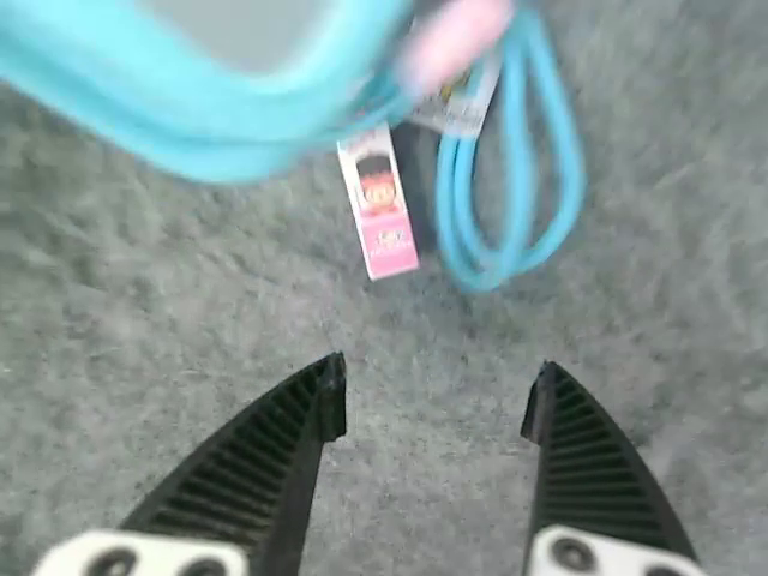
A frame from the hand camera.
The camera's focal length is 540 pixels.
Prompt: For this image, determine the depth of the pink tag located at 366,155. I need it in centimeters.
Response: 16.3 cm

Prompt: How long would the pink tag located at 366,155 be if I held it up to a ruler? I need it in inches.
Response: 1.7 in

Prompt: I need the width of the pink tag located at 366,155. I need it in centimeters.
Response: 1.6 cm

